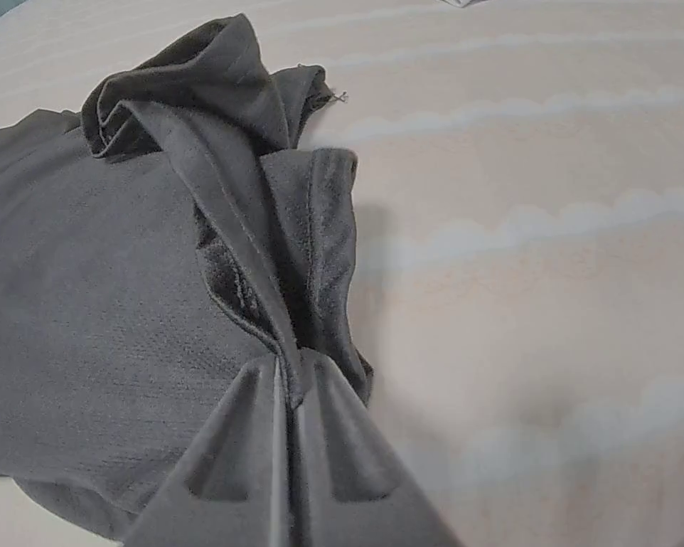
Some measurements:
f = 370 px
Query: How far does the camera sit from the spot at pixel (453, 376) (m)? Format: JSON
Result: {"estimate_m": 0.118}
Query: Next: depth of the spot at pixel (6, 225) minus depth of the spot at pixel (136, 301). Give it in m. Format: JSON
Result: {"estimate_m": 0.020}
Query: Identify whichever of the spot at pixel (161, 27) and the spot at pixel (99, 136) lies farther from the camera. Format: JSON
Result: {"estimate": "spot at pixel (161, 27)"}
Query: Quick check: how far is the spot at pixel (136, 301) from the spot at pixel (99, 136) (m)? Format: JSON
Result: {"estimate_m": 0.088}
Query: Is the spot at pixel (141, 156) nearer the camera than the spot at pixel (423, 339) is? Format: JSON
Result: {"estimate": false}
